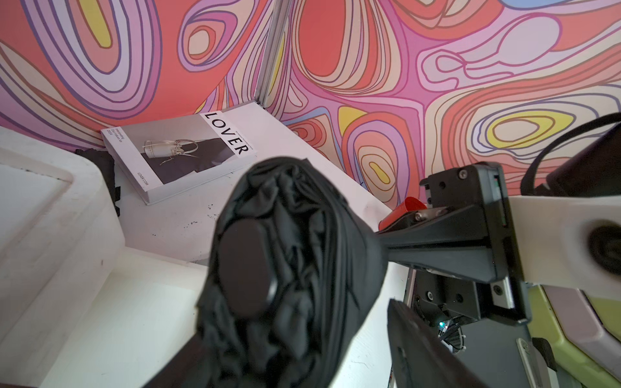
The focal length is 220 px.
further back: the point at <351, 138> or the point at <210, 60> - the point at <351, 138>
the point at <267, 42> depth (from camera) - 710 millimetres
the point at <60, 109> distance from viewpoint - 387 millimetres
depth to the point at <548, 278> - 134 millimetres
